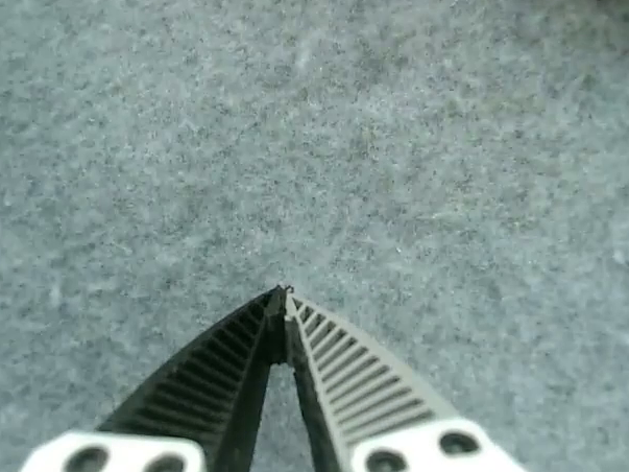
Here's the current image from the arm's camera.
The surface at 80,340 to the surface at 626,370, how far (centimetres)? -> 15.5 cm.
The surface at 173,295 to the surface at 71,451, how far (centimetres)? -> 6.9 cm.
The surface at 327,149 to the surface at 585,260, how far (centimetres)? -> 8.1 cm.
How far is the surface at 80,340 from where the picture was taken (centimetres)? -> 13.8 cm.
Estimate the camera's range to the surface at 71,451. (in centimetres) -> 7.2 cm.
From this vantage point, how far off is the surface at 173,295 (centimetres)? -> 13.9 cm.
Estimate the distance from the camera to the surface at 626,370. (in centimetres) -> 13.1 cm.
